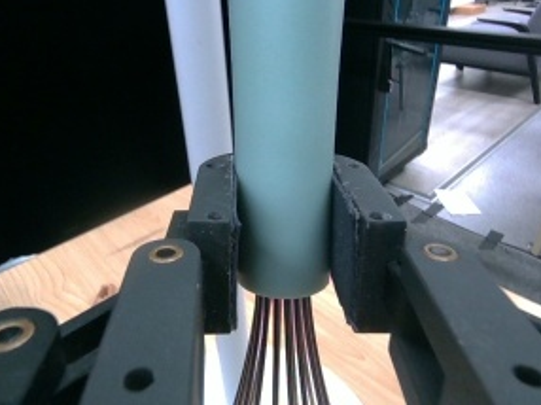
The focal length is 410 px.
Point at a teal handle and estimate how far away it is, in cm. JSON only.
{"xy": [286, 110], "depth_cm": 8.1}
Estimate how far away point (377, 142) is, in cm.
166.5
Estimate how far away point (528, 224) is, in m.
1.612
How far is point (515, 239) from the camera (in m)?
1.534
